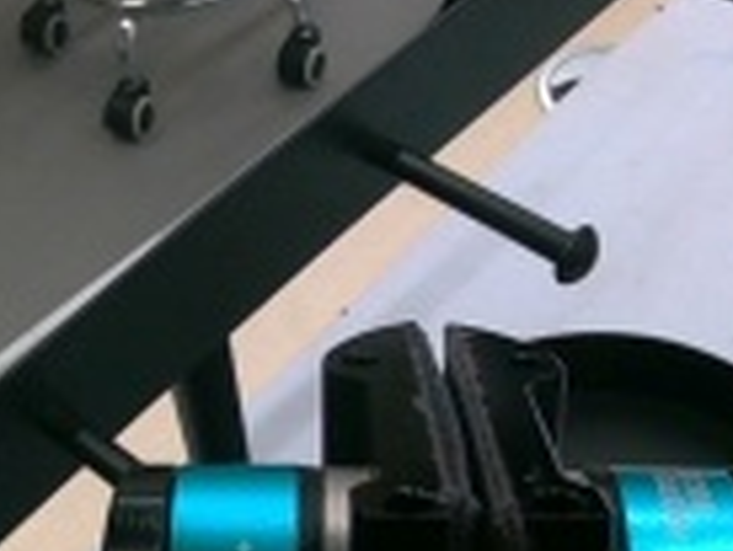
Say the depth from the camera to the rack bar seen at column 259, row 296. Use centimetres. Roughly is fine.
The depth is 18 centimetres.

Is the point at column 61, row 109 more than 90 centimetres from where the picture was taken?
yes

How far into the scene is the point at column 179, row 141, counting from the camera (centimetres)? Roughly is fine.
141 centimetres or so.

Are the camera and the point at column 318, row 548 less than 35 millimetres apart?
no

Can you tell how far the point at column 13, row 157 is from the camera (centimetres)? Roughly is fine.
It's 140 centimetres away.

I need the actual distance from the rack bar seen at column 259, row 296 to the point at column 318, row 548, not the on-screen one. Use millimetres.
I get 97 millimetres.

